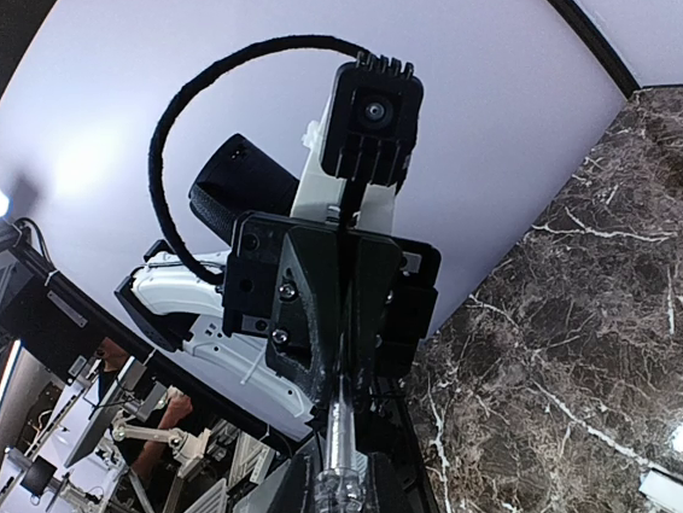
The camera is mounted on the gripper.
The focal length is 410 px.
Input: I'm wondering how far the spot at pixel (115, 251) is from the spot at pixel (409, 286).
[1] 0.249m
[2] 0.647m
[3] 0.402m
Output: [2]
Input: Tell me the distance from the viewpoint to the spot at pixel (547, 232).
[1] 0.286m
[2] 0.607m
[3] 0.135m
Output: [2]
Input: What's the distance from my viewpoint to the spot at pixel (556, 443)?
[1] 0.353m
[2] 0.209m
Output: [1]
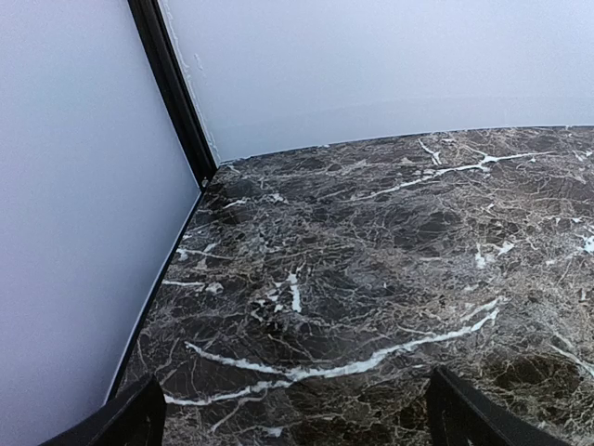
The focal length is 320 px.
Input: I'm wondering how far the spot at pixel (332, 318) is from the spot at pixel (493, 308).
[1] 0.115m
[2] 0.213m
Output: [1]
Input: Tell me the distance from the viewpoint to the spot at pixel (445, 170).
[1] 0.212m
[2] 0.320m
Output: [2]
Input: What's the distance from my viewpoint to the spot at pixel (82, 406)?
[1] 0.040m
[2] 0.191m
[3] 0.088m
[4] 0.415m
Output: [2]
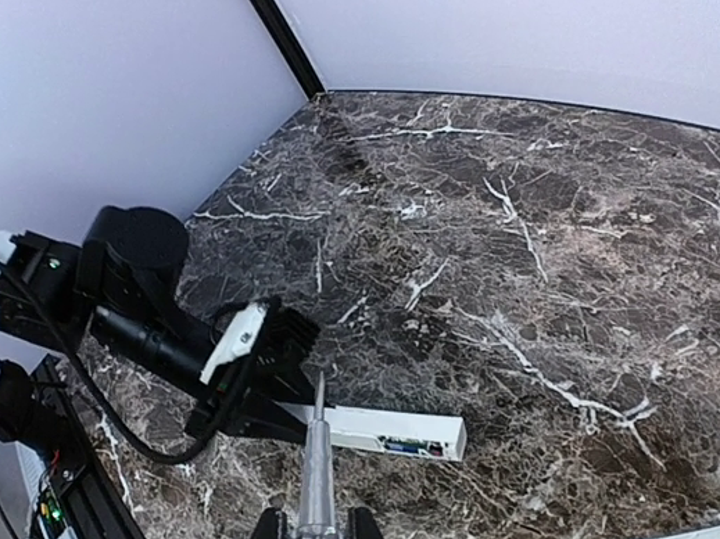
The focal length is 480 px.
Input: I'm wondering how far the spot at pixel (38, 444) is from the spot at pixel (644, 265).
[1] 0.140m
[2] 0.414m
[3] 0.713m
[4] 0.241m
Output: [3]
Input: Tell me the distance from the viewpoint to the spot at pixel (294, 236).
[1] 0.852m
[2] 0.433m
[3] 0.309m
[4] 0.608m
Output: [4]
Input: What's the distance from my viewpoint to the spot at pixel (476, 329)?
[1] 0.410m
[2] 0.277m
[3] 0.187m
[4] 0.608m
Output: [1]
